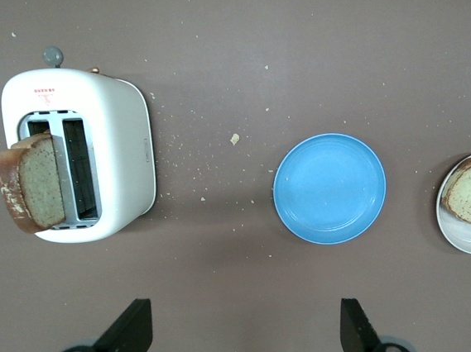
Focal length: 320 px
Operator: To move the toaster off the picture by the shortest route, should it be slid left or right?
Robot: left
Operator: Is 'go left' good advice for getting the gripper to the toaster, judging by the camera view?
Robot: yes
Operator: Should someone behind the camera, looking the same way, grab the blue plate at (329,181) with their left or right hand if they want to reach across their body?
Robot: left
